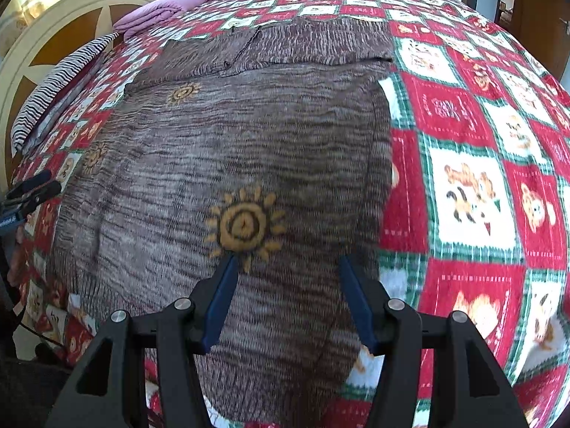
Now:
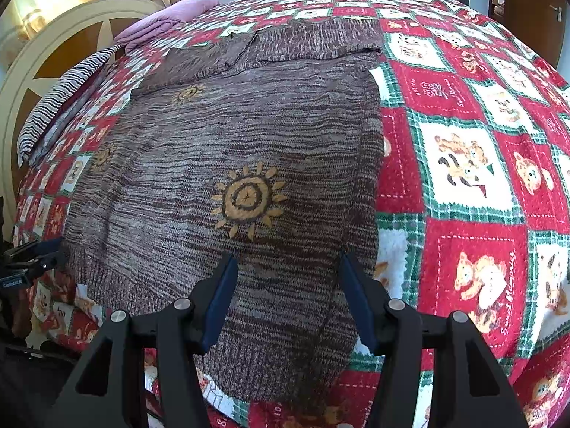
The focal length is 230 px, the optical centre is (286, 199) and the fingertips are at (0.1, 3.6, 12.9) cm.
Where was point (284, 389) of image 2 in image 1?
[278, 413]
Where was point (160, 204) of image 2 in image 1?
[151, 221]
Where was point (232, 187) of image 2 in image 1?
[227, 212]
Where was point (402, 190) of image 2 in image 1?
[407, 227]
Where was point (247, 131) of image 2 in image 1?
[245, 146]
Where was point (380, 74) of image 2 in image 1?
[390, 87]
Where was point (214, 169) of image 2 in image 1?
[209, 189]
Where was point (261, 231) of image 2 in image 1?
[258, 265]
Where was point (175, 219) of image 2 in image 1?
[168, 241]
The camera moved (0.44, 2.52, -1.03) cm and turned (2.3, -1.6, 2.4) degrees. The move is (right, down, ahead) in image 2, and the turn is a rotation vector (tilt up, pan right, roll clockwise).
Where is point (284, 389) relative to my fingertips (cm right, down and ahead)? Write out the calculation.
Same point in image 1: (278, 413)
Lens distortion: too large to triangulate
Depth ≈ 10.0 cm
Right of the camera ≈ -0.2 cm
Down from the camera ≈ 11.1 cm
From the fingertips = (right, down, depth) − fingertips = (-0.2, 11.1, 10.0) − (0.1, 3.6, 12.9) = (-0.3, 7.5, -2.9) cm
Would closing now pinch that exact spot? no
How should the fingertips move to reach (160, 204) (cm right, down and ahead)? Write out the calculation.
Same point in image 1: (151, 221)
Lens distortion: too large to triangulate
Depth ≈ 17.7 cm
Right of the camera ≈ -11.0 cm
Down from the camera ≈ 0.4 cm
From the fingertips = (right, down, depth) − fingertips = (-11.0, 0.4, 17.7) − (0.1, 3.6, 12.9) = (-11.1, -3.2, 4.8) cm
Would closing now pinch that exact spot? no
